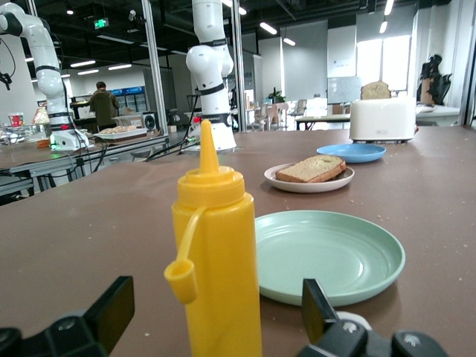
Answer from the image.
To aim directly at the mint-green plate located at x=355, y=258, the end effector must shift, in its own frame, down.
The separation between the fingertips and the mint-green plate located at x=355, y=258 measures 23cm.
